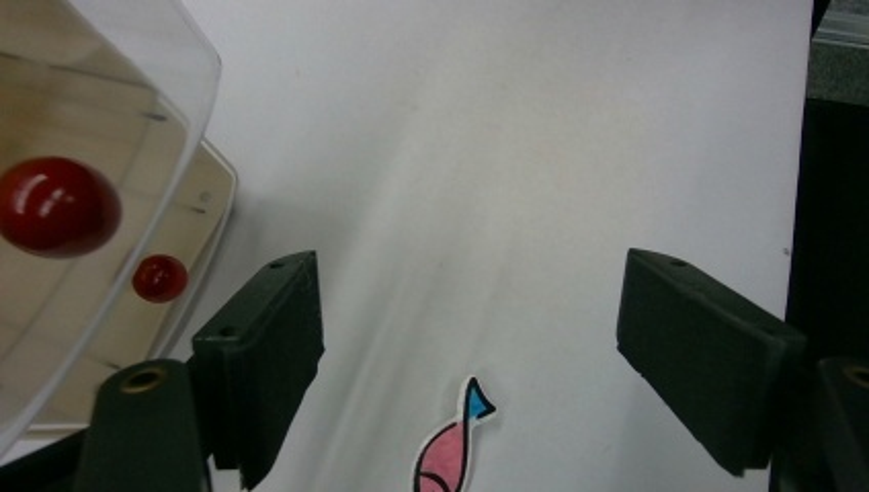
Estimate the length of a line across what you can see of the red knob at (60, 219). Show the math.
Actual size ≈ 1.6 cm
Edge pixels: (60, 158), (60, 257)
Size in pixels = 257 − 158 = 99 px
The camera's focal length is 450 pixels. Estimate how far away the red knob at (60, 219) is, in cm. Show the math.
Depth = focal length × actual size ÷ size in pixels = 450 × 1.6 ÷ 99 = 7.3 cm
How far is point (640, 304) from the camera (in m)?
0.092
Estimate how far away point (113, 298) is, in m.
0.156
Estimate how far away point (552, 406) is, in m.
0.178
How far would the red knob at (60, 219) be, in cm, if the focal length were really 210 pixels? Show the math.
Depth = focal length × actual size ÷ size in pixels = 210 × 1.6 ÷ 99 = 3.4 cm
